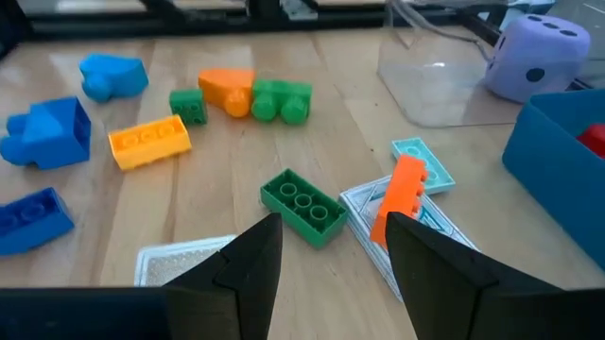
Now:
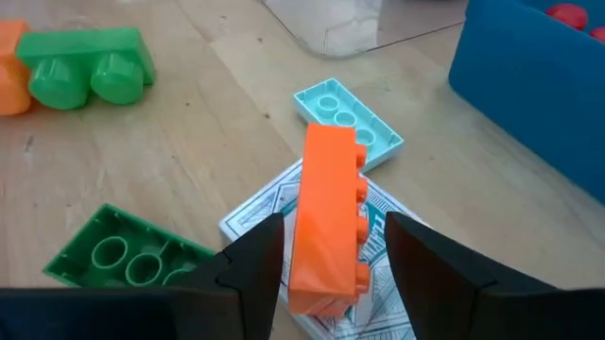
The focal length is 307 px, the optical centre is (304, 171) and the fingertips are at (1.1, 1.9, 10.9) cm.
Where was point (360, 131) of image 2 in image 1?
[429, 171]
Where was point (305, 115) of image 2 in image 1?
[396, 155]
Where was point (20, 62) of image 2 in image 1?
[251, 92]
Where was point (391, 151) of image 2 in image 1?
[446, 187]
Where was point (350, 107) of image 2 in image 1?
[426, 157]
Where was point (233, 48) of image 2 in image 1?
[359, 107]
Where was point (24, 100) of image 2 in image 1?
[246, 111]
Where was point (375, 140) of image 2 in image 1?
[437, 178]
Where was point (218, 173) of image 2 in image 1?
[338, 172]
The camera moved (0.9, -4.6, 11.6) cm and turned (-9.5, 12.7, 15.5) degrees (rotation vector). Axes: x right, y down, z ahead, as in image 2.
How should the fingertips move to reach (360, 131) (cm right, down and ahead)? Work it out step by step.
In image 1: (429, 171)
Lens distortion: small
Without the rotation = (429, 171) rotated by (9.5, -12.7, -15.5) degrees = (347, 98)
Shift in y = 98 − 131 = -33 px
Pixels from centre = 98 − 171 = -73 px
Depth = (focal length × move down − pixels from centre × move ahead) ÷ shift = (307 × (-4.6) − (-73) × 11.6) ÷ (-33) = (-1412.2 − (-846.8)) ÷ (-33) = -565.4 ÷ (-33) = 17.1 cm
Right of the camera = (x − centre x) × depth ÷ focal length = (360 − 304) × 17.1 ÷ 307 = 3.1 cm
Down from the camera = (y − centre y) × depth ÷ focal length = (131 − 171) × 17.1 ÷ 307 = -2.2 cm
From the fingertips = (right, down, depth) − fingertips = (3.1, -2.2, 17.1) − (1.1, 1.9, 10.9) = (2.0, -4.1, 6.2) cm
Would closing now pinch that exact spot? no
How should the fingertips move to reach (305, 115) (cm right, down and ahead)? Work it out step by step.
In image 1: (396, 155)
Lens distortion: small
Without the rotation = (396, 155) rotated by (9.5, -12.7, -15.5) degrees = (313, 90)
Shift in y = 90 − 115 = -25 px
Pixels from centre = 90 − 171 = -81 px
Depth = (focal length × move down − pixels from centre × move ahead) ÷ shift = (307 × (-4.6) − (-81) × 11.6) ÷ (-25) = (-1412.2 − (-939.6)) ÷ (-25) = -472.6 ÷ (-25) = 18.9 cm
Right of the camera = (x − centre x) × depth ÷ focal length = (305 − 304) × 18.9 ÷ 307 = 0.1 cm
Down from the camera = (y − centre y) × depth ÷ focal length = (115 − 171) × 18.9 ÷ 307 = -3.4 cm
From the fingertips = (right, down, depth) − fingertips = (0.1, -3.4, 18.9) − (1.1, 1.9, 10.9) = (-1.0, -5.3, 8.0) cm
Would closing now pinch that exact spot? no
